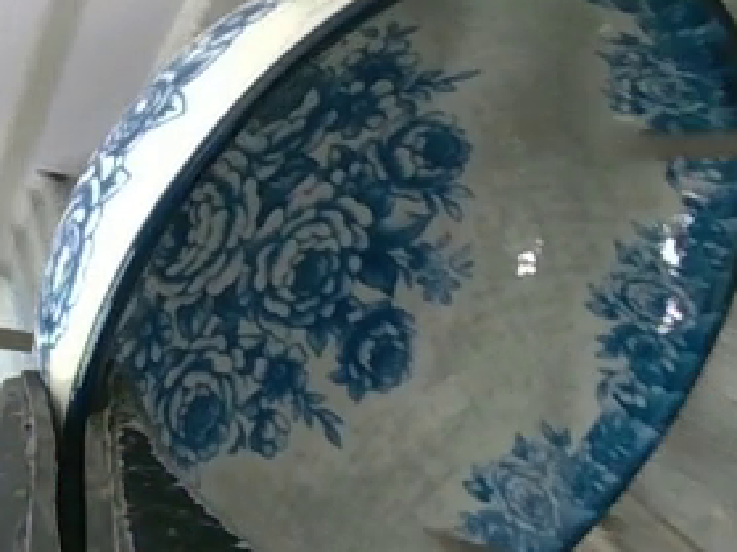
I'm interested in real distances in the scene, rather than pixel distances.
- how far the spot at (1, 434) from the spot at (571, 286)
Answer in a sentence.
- They're about 11.1 cm apart.
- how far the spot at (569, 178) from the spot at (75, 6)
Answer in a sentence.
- They're about 48.0 cm apart.
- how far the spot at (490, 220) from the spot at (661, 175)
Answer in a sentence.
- They're about 2.6 cm apart.
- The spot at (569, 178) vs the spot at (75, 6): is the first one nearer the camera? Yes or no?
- yes
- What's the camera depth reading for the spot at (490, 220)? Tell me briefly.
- 19.0 cm, roughly.
